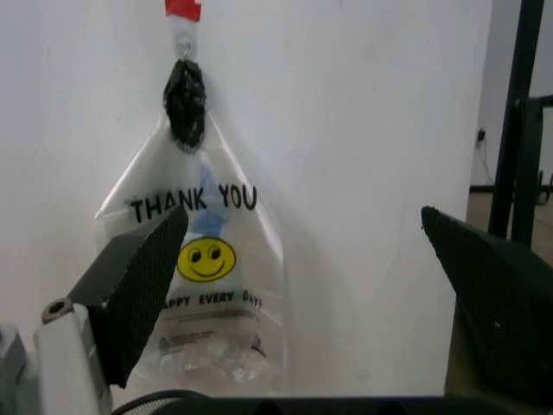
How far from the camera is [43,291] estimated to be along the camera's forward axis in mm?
557

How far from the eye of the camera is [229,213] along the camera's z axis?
481mm

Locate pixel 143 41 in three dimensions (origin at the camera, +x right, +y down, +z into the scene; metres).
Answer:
(-0.224, -0.215, 0.474)

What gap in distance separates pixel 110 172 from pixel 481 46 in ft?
2.208

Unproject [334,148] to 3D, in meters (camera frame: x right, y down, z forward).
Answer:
(0.108, -0.082, 0.502)

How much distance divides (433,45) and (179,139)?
1.469 feet

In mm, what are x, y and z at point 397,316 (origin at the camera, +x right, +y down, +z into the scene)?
(245, 159, 559)

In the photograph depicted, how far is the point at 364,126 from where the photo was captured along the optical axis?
1.624 feet

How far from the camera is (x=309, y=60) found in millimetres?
476

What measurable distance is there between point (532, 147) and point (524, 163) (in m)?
0.039

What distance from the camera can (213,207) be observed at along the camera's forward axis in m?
0.488

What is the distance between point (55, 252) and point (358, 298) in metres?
0.597

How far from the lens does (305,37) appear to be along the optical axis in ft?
1.541

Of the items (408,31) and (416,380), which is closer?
(408,31)

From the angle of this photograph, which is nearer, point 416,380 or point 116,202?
point 116,202

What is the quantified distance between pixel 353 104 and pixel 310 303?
0.292 m

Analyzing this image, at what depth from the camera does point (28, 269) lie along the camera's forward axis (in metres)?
0.549

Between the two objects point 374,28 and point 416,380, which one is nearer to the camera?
point 374,28

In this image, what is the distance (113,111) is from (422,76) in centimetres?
54.1

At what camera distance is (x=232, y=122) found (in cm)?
49.6

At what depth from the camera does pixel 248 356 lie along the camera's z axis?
1.739 ft
